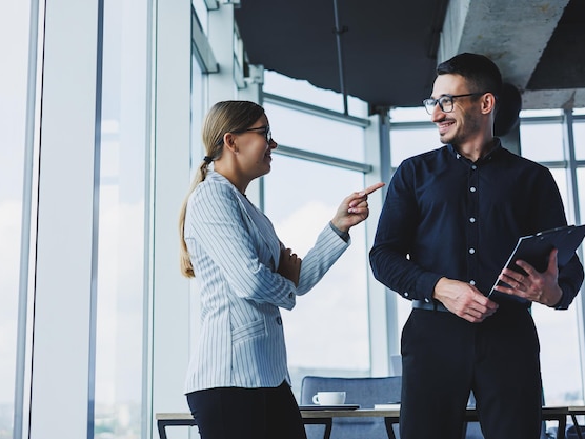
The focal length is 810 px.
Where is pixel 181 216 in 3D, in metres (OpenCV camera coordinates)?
(-0.28, -0.01, 2.03)

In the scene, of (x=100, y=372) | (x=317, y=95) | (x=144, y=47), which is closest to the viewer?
(x=100, y=372)

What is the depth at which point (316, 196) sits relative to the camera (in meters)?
8.20

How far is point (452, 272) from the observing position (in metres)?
2.22

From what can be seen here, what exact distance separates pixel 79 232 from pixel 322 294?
573cm

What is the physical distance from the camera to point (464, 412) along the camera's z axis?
2.10m

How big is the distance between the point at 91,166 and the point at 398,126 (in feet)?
22.1

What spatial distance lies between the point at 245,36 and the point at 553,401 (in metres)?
4.72

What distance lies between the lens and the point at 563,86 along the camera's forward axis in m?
6.83

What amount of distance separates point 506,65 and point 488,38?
0.60 metres

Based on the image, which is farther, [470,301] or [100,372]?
[100,372]

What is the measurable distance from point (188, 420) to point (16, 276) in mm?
721

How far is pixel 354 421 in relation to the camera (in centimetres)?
401

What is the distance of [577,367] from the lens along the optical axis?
8304 millimetres

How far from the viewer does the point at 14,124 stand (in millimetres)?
2373

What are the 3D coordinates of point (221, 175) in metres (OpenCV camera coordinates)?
(-0.18, -0.11, 2.08)

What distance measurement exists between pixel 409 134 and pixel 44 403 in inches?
279

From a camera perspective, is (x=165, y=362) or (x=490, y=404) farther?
(x=165, y=362)

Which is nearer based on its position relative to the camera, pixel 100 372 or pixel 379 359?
pixel 100 372

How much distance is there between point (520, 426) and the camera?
6.77ft

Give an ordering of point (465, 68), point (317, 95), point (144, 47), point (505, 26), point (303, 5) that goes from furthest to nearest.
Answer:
point (317, 95), point (303, 5), point (505, 26), point (144, 47), point (465, 68)

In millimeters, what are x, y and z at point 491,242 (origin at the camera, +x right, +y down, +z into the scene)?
(549, 64, 2236)

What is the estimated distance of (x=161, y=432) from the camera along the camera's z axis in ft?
8.73
